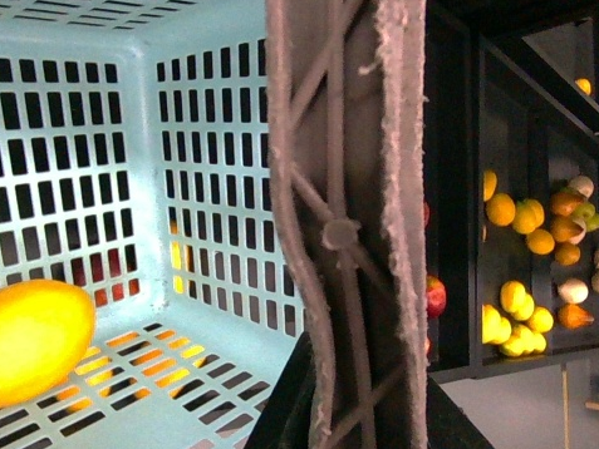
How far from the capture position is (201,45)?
298 millimetres

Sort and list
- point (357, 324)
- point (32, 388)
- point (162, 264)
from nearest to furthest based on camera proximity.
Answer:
point (357, 324), point (32, 388), point (162, 264)

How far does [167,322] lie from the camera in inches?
13.87

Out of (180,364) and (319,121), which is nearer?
(319,121)

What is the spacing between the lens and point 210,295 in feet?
1.125

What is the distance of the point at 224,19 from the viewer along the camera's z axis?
27.8 cm

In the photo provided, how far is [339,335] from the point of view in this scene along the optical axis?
0.233ft

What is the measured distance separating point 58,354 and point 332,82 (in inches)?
10.20

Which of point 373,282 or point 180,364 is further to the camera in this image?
point 180,364

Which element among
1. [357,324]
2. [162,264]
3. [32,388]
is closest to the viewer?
[357,324]

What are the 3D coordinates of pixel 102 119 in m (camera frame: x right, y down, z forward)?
(-0.127, -0.068, 0.324)

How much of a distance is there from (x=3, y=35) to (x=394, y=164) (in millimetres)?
286

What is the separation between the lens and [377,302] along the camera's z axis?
0.071 meters

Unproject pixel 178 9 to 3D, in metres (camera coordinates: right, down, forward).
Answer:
(-0.065, -0.117, 0.274)

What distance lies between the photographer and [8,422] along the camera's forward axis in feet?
0.865

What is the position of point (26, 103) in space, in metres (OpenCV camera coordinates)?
(-0.159, -0.071, 0.292)

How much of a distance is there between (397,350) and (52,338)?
0.252m

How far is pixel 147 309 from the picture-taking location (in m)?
0.358

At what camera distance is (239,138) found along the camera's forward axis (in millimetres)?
292

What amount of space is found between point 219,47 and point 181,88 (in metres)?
0.043

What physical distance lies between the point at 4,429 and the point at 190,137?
19.6cm

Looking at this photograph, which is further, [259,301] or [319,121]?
[259,301]

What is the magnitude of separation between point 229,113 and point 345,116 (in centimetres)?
24.1
